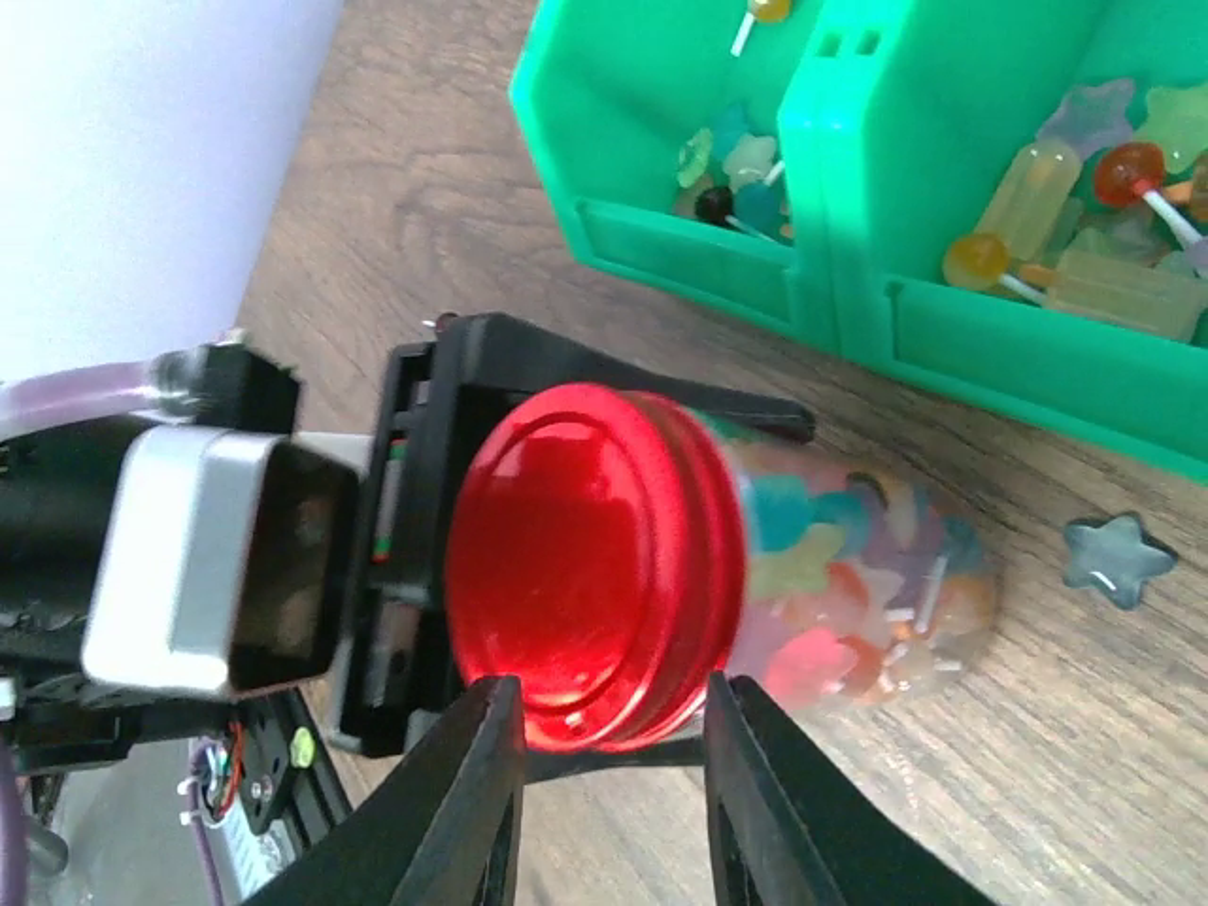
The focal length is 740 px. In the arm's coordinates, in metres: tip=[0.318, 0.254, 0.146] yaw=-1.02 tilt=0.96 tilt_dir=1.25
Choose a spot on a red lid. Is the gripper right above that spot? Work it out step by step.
Red lid: at (597, 555)
Going straight down, the gripper lands at: (858, 689)
Error right in the image ≈ -0.015 m
Error up in the image ≈ 0.023 m
Image right, in the arm's axes = (cos(yaw), sin(yaw)) = (cos(-1.02), sin(-1.02)) = (0.523, -0.852)
Image up, in the arm's axes = (-sin(yaw), cos(yaw)) = (0.852, 0.523)
Move = error right × image right + error up × image up = -0.015 × (0.523, -0.852) + 0.023 × (0.852, 0.523) = (0.012, 0.025) m
Goal = tip + move = (0.318, 0.254) + (0.012, 0.025) = (0.330, 0.279) m
Distance to move = √(0.012² + 0.025²) = 0.028 m
Lined up (within 0.02 m)? 0.028 ≥ 0.02, so no
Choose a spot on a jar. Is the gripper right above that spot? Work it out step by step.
Jar: at (644, 546)
Going straight down, the gripper lands at: (858, 689)
Error right in the image ≈ -0.004 m
Error up in the image ≈ 0.024 m
Image right, in the arm's axes = (cos(yaw), sin(yaw)) = (cos(-1.02), sin(-1.02)) = (0.523, -0.852)
Image up, in the arm's axes = (-sin(yaw), cos(yaw)) = (0.852, 0.523)
Move = error right × image right + error up × image up = -0.004 × (0.523, -0.852) + 0.024 × (0.852, 0.523) = (0.018, 0.016) m
Goal = tip + move = (0.318, 0.254) + (0.018, 0.016) = (0.336, 0.270) m
Distance to move = √(0.018² + 0.016²) = 0.024 m
Lined up (within 0.02 m)? 0.024 ≥ 0.02, so no
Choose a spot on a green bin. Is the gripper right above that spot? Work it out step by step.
Green bin: at (899, 104)
Going straight down, the gripper lands at: (858, 689)
Error right in the image ≈ 0.024 m
Error up in the image ≈ 0.116 m
Image right, in the arm's axes = (cos(yaw), sin(yaw)) = (cos(-1.02), sin(-1.02)) = (0.523, -0.852)
Image up, in the arm's axes = (-sin(yaw), cos(yaw)) = (0.852, 0.523)
Move = error right × image right + error up × image up = 0.024 × (0.523, -0.852) + 0.116 × (0.852, 0.523) = (0.111, 0.040) m
Goal = tip + move = (0.318, 0.254) + (0.111, 0.040) = (0.429, 0.294) m
Distance to move = √(0.111² + 0.040²) = 0.118 m
Lined up (within 0.02 m)? 0.118 ≥ 0.02, so no
